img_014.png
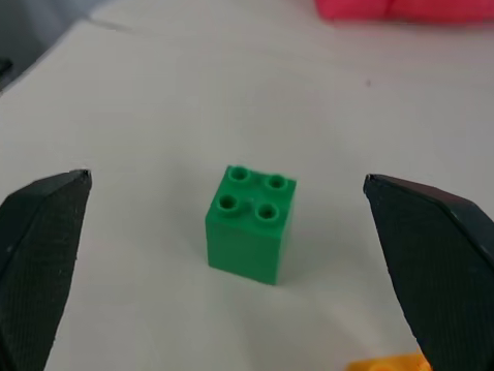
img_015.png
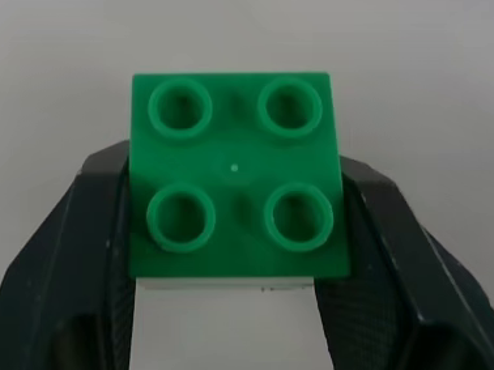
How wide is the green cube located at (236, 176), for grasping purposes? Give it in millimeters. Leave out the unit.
31
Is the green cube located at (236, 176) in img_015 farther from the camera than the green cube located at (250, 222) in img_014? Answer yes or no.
No
